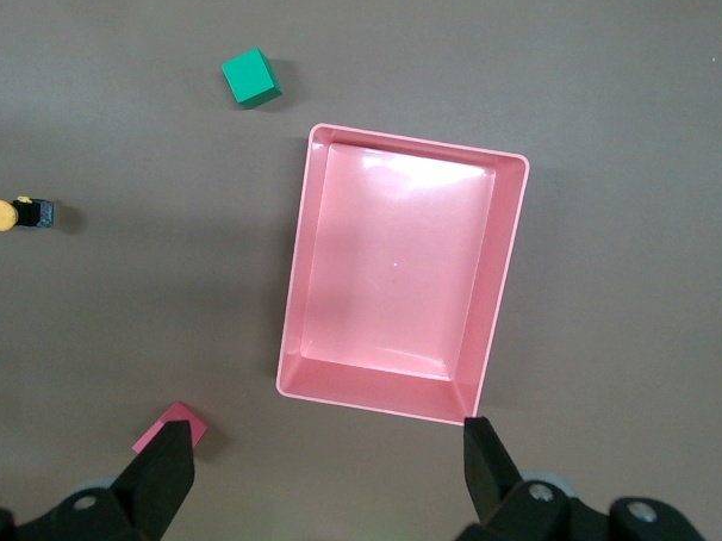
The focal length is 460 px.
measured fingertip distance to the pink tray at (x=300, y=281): 42.1 centimeters.
